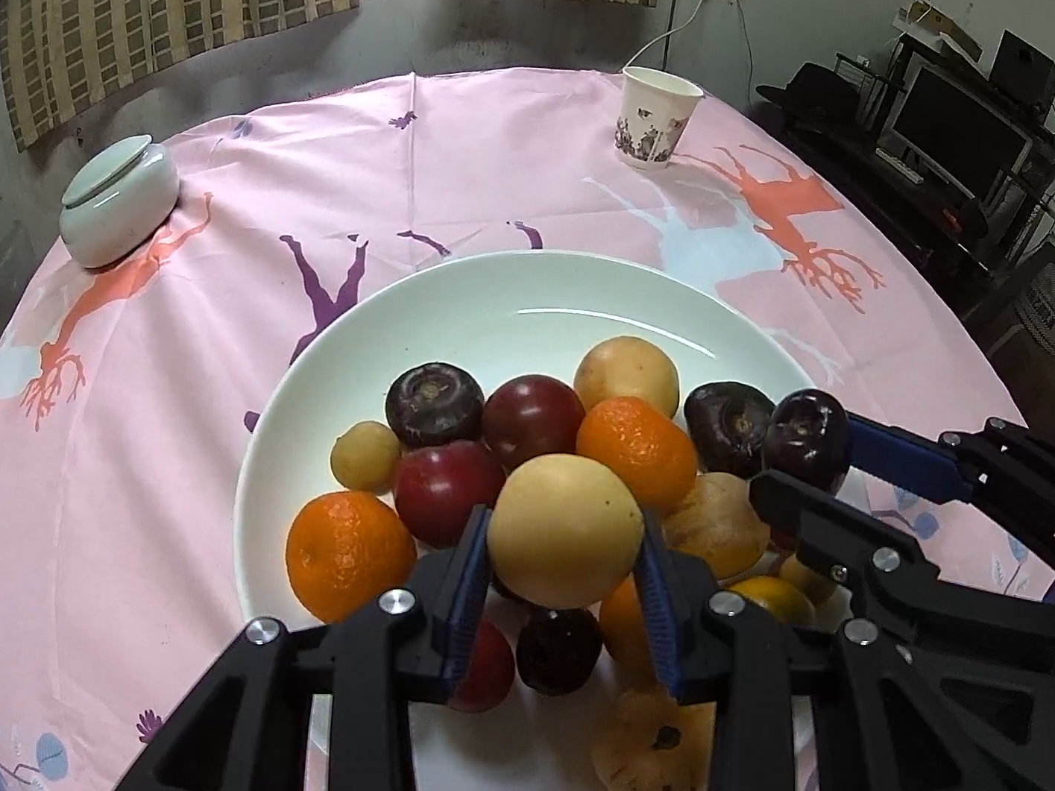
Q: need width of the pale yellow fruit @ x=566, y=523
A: 1.4 inches
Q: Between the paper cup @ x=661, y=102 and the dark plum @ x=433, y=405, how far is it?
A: 12.1 inches
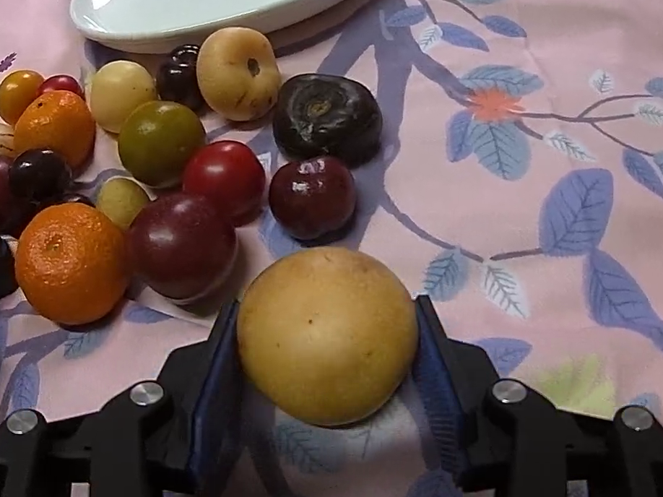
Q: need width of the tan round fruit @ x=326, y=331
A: 1.7 inches
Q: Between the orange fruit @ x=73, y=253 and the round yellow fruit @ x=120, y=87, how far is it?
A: 4.0 inches
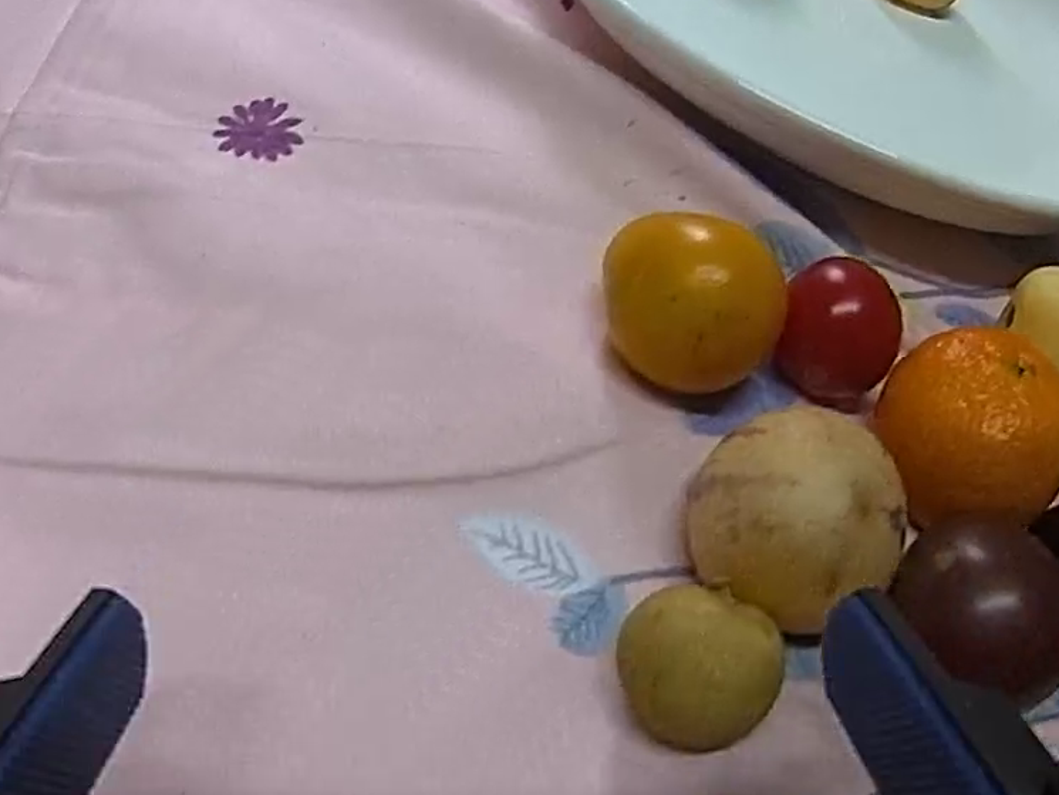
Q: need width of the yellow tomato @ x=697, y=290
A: 1.5 inches
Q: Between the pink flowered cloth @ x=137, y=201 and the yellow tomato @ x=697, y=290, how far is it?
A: 5.6 inches
